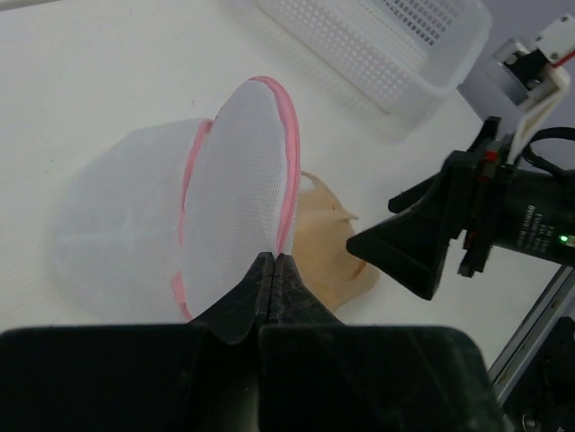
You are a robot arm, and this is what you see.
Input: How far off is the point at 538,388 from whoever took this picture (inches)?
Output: 18.1 inches.
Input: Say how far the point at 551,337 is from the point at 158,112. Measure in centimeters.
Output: 60.9 centimeters.
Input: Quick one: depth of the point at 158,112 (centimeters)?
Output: 42.1 centimeters.
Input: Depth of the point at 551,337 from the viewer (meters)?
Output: 0.493 meters.
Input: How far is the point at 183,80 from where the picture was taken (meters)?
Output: 0.448 meters.
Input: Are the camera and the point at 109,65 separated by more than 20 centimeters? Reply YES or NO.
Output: YES.
